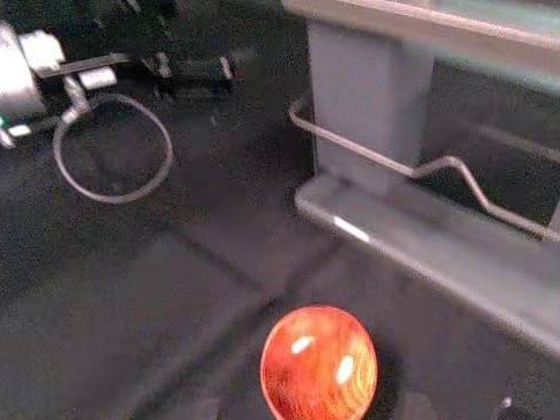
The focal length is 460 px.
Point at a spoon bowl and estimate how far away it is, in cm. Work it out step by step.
Location: (318, 363)
Edge pixels: (277, 417), (375, 383)
Size in the image = √((375 - 277)² + (417 - 383)²) = 104 px
Actual size ≈ 5.3 cm
Distance = focal length × actual size / size in the image = 460 × 5.3 / 104 = 23.4 cm
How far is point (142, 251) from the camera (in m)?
0.335
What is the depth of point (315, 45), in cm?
25.4
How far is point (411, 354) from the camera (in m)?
0.264
